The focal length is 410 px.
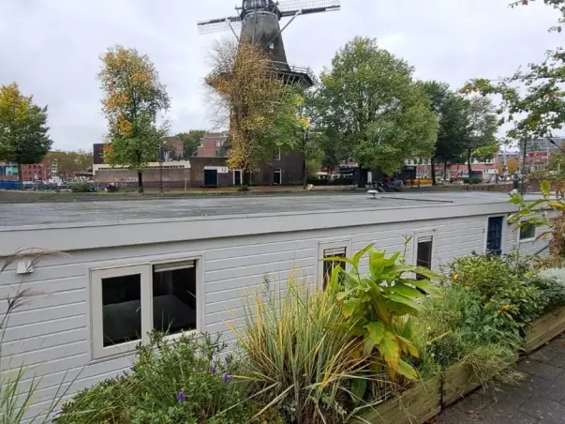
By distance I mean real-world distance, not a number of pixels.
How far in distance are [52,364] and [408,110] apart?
28.5 m

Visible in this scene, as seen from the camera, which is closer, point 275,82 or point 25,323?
point 25,323

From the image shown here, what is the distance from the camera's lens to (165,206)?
7.76m

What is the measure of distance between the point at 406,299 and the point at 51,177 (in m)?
86.4

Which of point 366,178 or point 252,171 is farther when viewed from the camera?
point 366,178

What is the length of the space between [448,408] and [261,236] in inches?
113

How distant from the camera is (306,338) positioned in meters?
2.36

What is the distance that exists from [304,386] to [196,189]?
103 ft

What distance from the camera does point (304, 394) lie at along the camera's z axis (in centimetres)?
239

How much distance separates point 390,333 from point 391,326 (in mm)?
99

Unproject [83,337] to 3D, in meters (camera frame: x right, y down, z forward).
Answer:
(-2.05, 1.29, 4.13)

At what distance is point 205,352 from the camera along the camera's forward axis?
2.49 meters

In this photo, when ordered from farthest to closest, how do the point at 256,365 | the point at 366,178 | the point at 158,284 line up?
the point at 366,178, the point at 158,284, the point at 256,365

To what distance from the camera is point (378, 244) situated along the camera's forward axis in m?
6.76

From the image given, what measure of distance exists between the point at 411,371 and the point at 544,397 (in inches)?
65.8

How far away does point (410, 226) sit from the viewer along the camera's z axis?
721 centimetres

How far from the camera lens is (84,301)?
13.5 ft

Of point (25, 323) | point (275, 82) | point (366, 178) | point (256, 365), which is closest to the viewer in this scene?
point (256, 365)

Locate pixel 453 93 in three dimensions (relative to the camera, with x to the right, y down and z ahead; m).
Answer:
(15.02, -10.45, 37.10)

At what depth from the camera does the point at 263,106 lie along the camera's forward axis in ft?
85.0

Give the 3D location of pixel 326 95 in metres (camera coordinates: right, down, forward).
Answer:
(3.10, -8.38, 29.73)

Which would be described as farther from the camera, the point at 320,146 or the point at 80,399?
the point at 320,146

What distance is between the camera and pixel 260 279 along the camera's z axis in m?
5.37
